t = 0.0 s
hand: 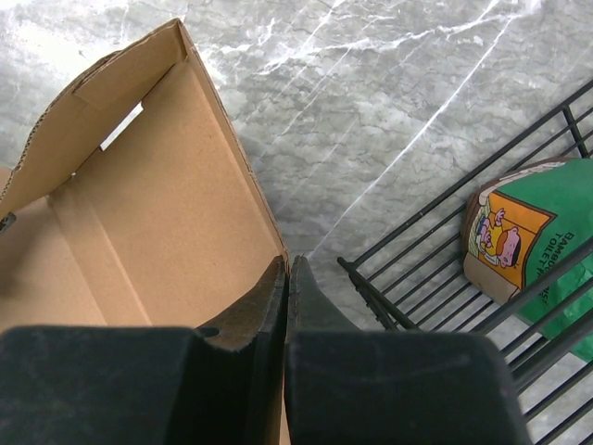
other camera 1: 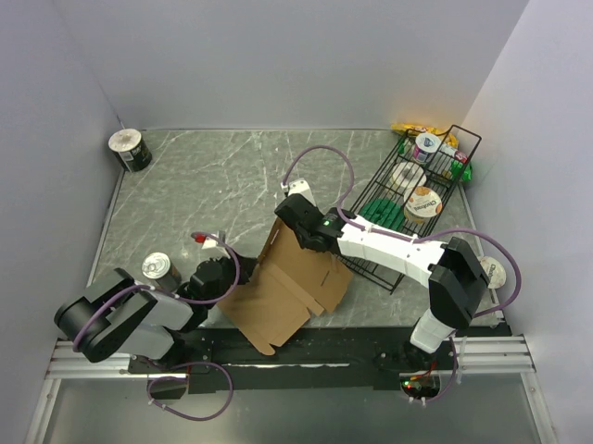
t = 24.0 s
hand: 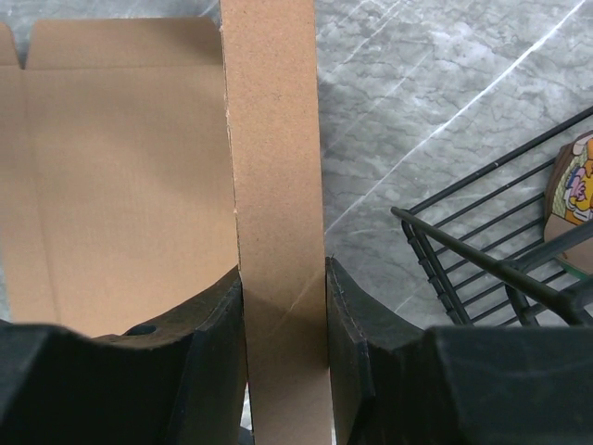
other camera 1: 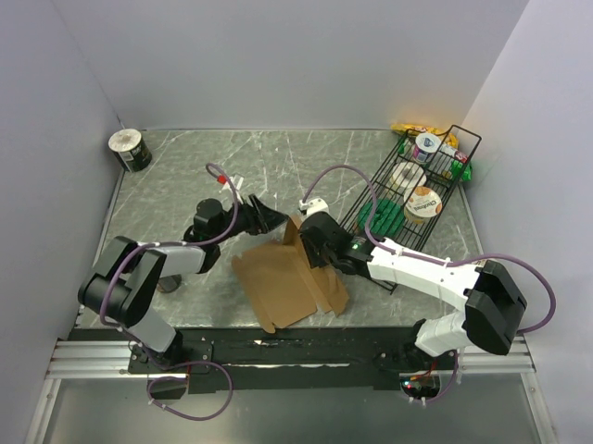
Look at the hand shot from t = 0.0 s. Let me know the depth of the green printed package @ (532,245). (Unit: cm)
20.0 cm

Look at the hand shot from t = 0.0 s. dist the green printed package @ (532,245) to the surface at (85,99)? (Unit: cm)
22.5 cm

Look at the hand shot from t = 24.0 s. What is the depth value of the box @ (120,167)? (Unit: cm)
24.5 cm

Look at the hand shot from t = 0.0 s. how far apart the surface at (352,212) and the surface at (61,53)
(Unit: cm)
21.5 cm

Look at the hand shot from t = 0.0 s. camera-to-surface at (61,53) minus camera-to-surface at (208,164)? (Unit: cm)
4.4 cm

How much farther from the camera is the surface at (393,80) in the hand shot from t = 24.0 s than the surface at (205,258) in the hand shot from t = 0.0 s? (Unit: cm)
4.3 cm

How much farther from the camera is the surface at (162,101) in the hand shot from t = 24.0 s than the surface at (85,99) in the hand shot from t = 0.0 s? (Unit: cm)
10.8 cm

